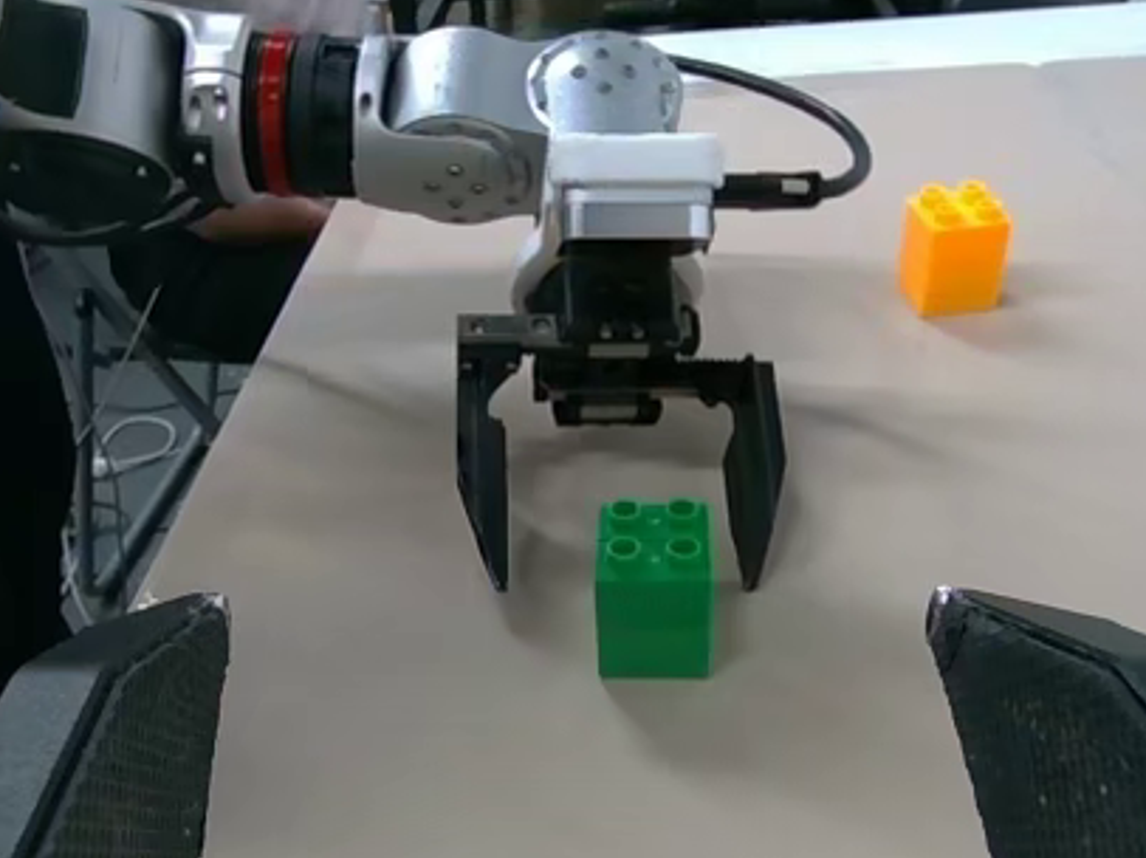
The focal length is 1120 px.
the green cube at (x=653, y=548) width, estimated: 2.9 centimeters.
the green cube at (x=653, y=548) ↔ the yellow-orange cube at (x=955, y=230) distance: 21.1 centimeters.
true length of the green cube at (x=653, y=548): 4.6 centimeters.
